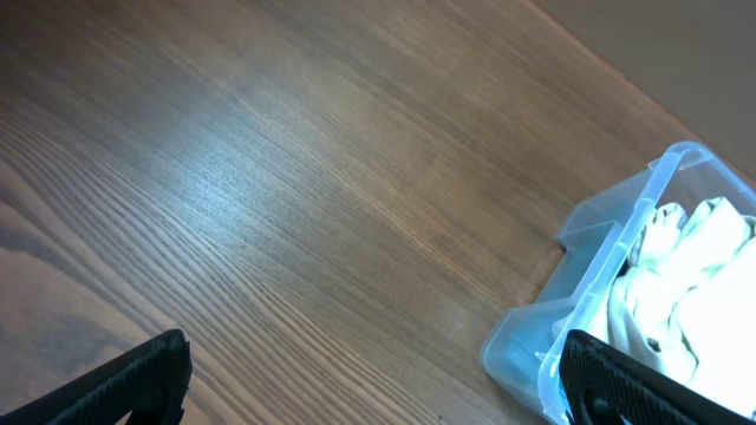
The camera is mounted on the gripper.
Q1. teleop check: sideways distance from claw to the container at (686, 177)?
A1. 287 millimetres to the right

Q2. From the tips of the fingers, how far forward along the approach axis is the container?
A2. roughly 261 millimetres

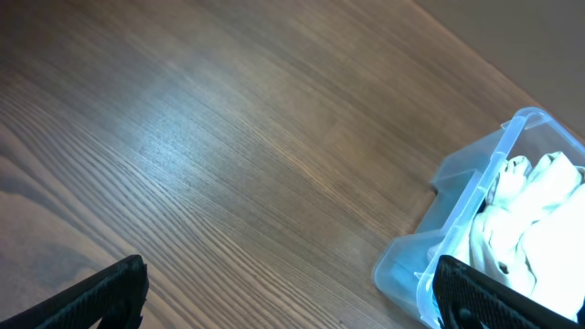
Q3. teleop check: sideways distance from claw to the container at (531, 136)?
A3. 287 millimetres to the right

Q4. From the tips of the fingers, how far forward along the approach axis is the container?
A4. roughly 263 millimetres

